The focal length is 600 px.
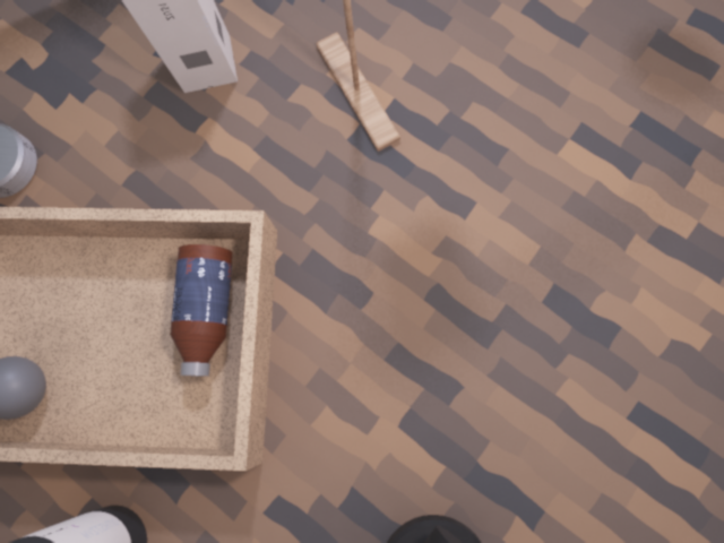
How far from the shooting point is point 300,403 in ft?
2.167

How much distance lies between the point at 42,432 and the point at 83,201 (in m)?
0.269

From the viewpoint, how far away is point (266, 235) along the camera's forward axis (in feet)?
2.116

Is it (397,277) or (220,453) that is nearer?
(220,453)

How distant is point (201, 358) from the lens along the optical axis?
0.632 metres

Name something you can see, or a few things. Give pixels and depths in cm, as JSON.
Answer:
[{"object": "ball", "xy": [19, 387], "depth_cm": 62.0}, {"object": "bottle", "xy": [200, 304], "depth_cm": 62.7}]

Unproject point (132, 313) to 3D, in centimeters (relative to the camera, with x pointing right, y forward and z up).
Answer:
(-26.2, 68.8, -4.9)

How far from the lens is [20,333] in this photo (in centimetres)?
69.0

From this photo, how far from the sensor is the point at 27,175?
72.0 centimetres

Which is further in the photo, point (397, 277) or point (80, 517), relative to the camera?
point (397, 277)

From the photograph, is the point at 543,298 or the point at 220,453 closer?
the point at 220,453

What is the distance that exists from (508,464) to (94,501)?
446 mm

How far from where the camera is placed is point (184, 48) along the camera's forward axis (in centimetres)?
66.1

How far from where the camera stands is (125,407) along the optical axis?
666 mm

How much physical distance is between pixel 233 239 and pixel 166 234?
75mm

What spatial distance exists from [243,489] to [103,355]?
0.218 meters

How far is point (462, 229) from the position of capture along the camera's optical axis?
0.692 metres

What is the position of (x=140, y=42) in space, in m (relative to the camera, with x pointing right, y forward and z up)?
(-0.281, 0.764, 0.291)
